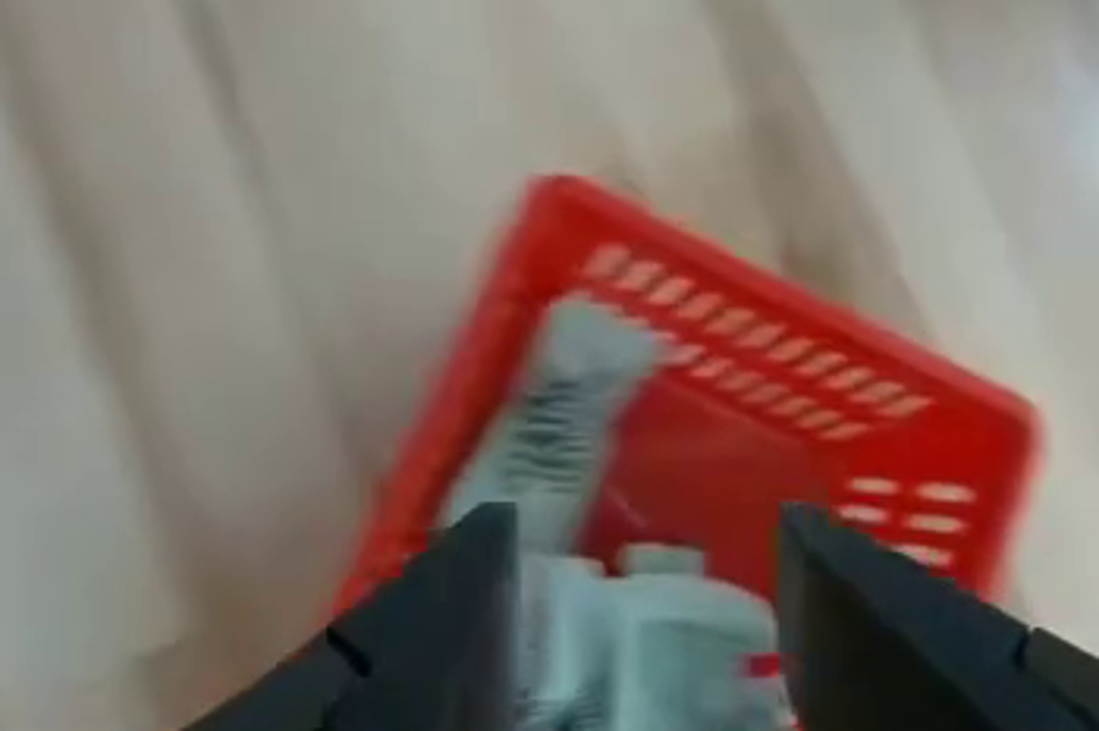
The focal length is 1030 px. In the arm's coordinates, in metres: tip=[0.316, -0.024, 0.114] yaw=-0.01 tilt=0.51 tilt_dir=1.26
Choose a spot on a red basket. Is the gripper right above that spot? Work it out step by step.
Red basket: at (805, 409)
Spot straight below the gripper: (530, 533)
Error right in the image ≈ 0.061 m
Error up in the image ≈ 0.029 m
Image right, in the arm's axes = (cos(yaw), sin(yaw)) = (cos(-0.01), sin(-0.01)) = (1.000, -0.010)
Image up, in the arm's axes = (-sin(yaw), cos(yaw)) = (0.010, 1.000)
Move = error right · image right + error up · image up = 0.061 · (1.000, -0.010) + 0.029 · (0.010, 1.000) = (0.061, 0.028) m
Target = tip + move = (0.316, -0.024) + (0.061, 0.028) = (0.377, 0.004) m
Distance to move = √(0.061² + 0.028²) = 0.067 m
Lined up (within 0.02 m)? 0.067 ≥ 0.02, so no
